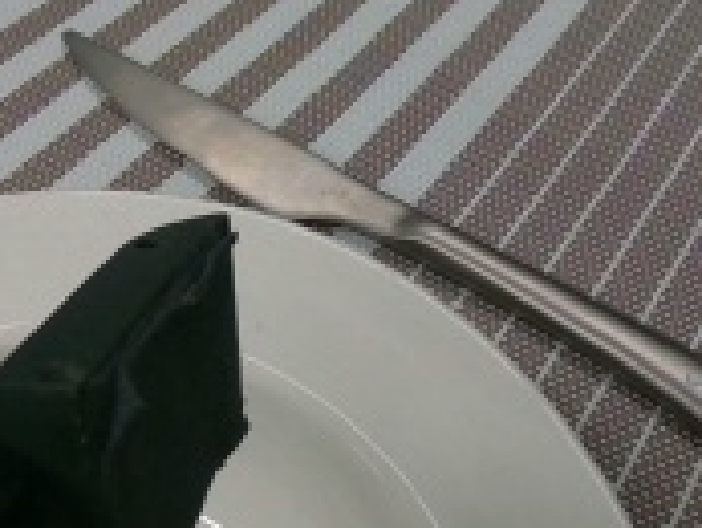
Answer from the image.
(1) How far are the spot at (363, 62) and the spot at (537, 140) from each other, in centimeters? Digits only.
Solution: 5.6
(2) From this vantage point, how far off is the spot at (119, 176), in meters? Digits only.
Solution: 0.232
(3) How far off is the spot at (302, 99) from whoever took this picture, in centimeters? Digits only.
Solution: 24.4
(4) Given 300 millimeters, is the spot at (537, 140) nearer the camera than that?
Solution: yes
